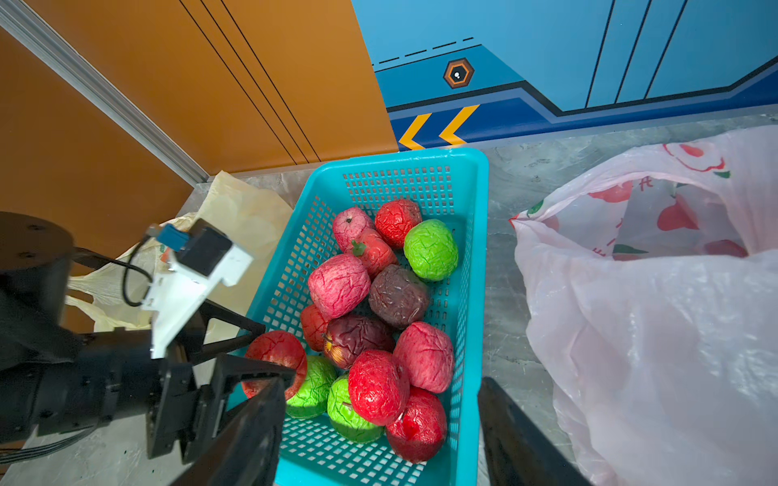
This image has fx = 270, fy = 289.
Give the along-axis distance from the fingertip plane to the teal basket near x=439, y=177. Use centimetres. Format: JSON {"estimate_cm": 32}
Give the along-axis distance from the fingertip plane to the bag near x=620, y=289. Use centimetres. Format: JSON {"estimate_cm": 7}
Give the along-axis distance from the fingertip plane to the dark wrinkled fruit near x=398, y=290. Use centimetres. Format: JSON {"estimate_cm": 20}
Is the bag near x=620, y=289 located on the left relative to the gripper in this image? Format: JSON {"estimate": false}
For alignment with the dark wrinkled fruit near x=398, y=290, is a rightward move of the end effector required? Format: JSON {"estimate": true}
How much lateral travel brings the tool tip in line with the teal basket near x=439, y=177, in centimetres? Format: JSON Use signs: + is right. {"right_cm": 8}
